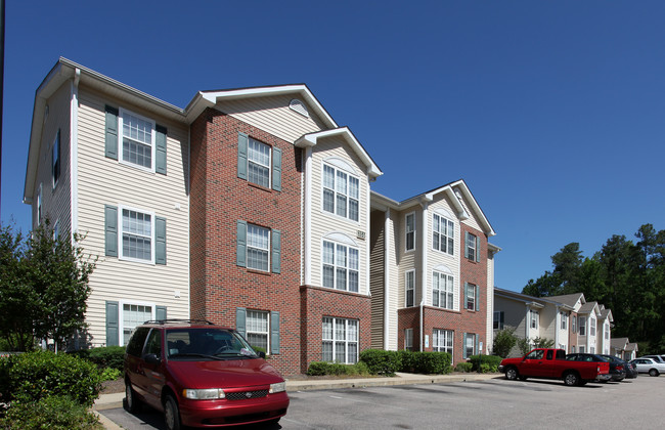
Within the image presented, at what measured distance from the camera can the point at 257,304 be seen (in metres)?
18.4

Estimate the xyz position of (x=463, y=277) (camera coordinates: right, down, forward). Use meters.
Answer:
(7.82, 3.74, 30.42)

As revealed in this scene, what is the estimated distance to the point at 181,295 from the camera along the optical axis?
1747 cm

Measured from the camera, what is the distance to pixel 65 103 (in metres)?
16.2

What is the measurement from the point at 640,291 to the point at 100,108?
82769mm

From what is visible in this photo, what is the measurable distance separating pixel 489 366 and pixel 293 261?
15.5 m

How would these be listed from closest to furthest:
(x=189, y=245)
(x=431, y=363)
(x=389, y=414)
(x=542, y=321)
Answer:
1. (x=389, y=414)
2. (x=189, y=245)
3. (x=431, y=363)
4. (x=542, y=321)

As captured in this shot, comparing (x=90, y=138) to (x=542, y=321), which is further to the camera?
(x=542, y=321)

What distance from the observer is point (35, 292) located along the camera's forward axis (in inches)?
511

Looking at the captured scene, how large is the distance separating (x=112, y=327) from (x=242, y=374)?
876 cm

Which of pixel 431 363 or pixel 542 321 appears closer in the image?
pixel 431 363

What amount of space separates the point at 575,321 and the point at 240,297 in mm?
44465

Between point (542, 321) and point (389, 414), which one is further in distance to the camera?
point (542, 321)

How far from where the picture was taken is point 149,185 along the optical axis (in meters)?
17.1

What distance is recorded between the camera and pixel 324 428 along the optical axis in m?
8.99

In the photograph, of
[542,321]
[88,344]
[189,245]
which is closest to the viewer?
[88,344]

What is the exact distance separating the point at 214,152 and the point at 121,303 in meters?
5.82

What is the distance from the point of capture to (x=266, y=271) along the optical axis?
19.0 m

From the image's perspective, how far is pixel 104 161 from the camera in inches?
632

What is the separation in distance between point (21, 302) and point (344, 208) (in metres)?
13.1

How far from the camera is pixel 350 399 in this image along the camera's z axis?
1296cm

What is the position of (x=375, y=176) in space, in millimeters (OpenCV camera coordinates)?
(2072, -1828, 24359)

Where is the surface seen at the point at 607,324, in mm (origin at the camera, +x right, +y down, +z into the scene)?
(33748, 13386, 62812)
